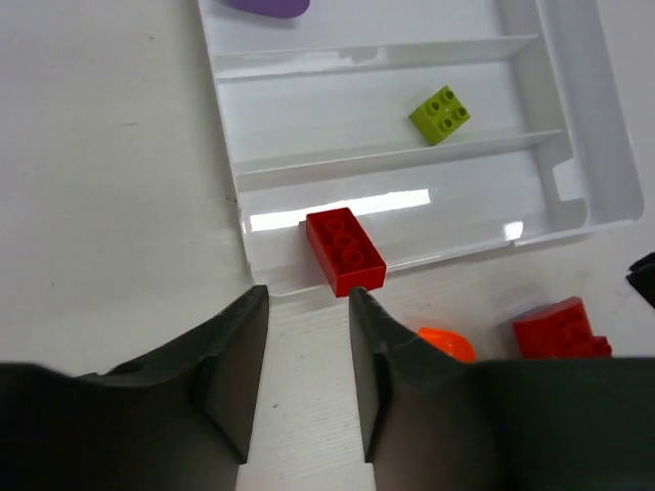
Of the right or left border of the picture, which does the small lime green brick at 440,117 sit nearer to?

right

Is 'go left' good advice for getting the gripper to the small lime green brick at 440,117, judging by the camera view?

no

